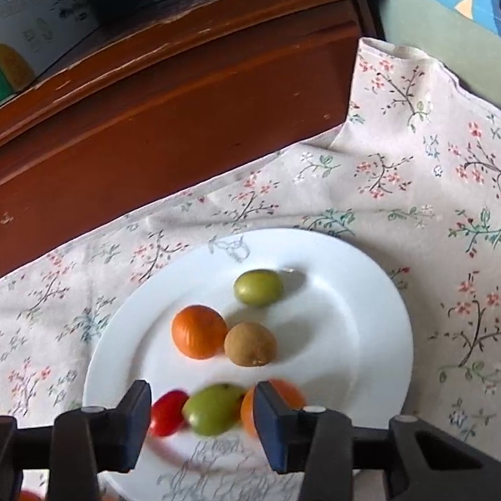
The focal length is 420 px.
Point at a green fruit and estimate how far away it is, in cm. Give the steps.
Location: (212, 409)
Edges: (187, 423), (243, 395)
Apparent size = √((243 - 187)² + (423 - 395)²) = 63 px
True size ≈ 3.2 cm
Distance from the camera = focal length × true size / apparent size = 420 × 3.2 / 63 = 21.3 cm
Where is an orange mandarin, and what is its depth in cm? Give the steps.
Location: (197, 333)
Edges: (199, 305), (199, 360)
Apparent size = 360 - 305 = 55 px
True size ≈ 3.3 cm
Distance from the camera = focal length × true size / apparent size = 420 × 3.3 / 55 = 25.2 cm
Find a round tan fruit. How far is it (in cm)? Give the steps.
Location: (251, 344)
Edges: (224, 344), (276, 344)
Apparent size = 276 - 224 = 52 px
True size ≈ 2.9 cm
Distance from the camera = focal length × true size / apparent size = 420 × 2.9 / 52 = 23.4 cm
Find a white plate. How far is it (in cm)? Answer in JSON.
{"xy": [373, 342], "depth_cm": 21.5}
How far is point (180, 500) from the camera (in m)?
0.197
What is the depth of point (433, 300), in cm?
22.6
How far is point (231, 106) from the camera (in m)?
0.331
